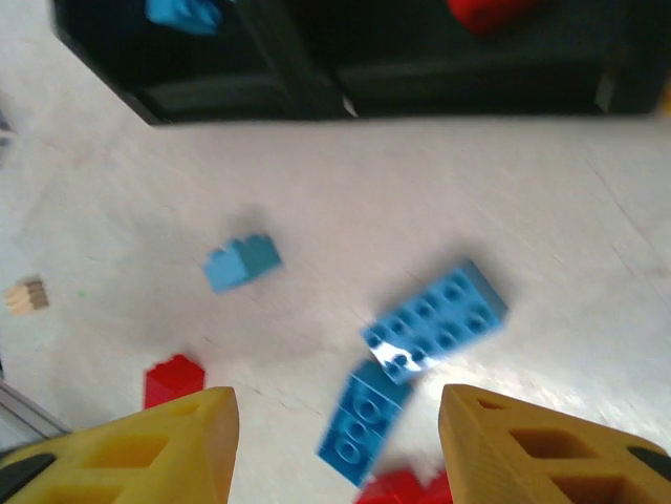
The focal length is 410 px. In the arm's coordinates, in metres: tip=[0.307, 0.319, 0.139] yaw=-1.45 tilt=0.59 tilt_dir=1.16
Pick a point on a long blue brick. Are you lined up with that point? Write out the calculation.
Long blue brick: at (435, 315)
Where the gripper would land: (453, 298)
Error right in the image ≈ -0.008 m
Error up in the image ≈ -0.009 m
Image right, in the arm's axes = (cos(yaw), sin(yaw)) = (cos(-1.45), sin(-1.45)) = (0.121, -0.993)
Image up, in the arm's axes = (-sin(yaw), cos(yaw)) = (0.993, 0.121)
Move = error right · image right + error up · image up = -0.008 · (0.121, -0.993) + (-0.009) · (0.993, 0.121) = (-0.010, 0.007) m
Target = tip + move = (0.307, 0.319) + (-0.010, 0.007) = (0.297, 0.326) m
Length of the move = √((-0.010)² + 0.007²) = 0.012 m
Lined up (within 0.02 m)? 0.012 < 0.02, so yes
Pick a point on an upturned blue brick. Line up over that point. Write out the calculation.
Upturned blue brick: at (362, 420)
Where the gripper would land: (453, 298)
Error right in the image ≈ -0.046 m
Error up in the image ≈ -0.075 m
Image right, in the arm's axes = (cos(yaw), sin(yaw)) = (cos(-1.45), sin(-1.45)) = (0.121, -0.993)
Image up, in the arm's axes = (-sin(yaw), cos(yaw)) = (0.993, 0.121)
Move = error right · image right + error up · image up = -0.046 · (0.121, -0.993) + (-0.075) · (0.993, 0.121) = (-0.080, 0.037) m
Target = tip + move = (0.307, 0.319) + (-0.080, 0.037) = (0.227, 0.356) m
Length of the move = √((-0.080)² + 0.037²) = 0.088 m
Already lined up (within 0.02 m)? 0.088 ≥ 0.02, so no
